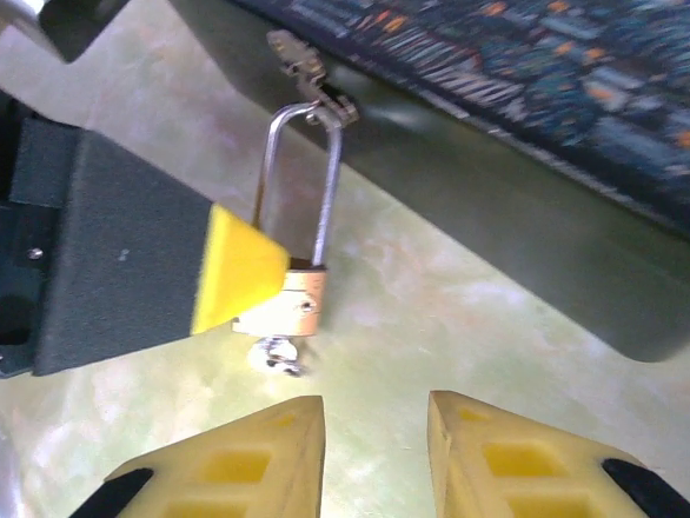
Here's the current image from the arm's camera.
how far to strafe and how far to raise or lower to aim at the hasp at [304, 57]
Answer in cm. Left 1.9cm, up 6.4cm.
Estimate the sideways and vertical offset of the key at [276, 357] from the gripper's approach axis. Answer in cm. Left 3.6cm, down 4.2cm.
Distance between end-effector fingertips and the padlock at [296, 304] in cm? 6.6cm.
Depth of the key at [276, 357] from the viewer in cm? 17.3cm.
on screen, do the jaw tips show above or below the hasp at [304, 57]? Below.
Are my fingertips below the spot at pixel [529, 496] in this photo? No.
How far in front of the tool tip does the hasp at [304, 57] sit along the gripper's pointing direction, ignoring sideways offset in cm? 6.5cm.
